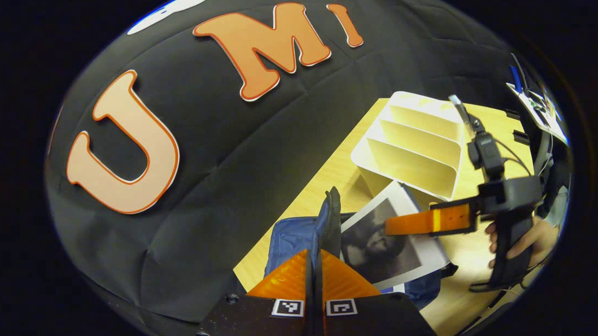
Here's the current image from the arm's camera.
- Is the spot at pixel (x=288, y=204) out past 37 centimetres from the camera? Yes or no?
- yes
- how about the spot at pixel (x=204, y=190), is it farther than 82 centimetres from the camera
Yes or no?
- no
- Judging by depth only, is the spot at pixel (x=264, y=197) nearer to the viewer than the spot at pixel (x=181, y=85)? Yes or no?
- no
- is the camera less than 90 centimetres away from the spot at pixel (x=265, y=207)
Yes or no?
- yes
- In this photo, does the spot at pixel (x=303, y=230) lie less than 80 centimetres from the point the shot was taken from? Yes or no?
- yes
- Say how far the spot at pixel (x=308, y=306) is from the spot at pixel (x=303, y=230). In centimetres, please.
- approx. 33.9 centimetres
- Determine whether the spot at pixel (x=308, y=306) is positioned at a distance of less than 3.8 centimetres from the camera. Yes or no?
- no
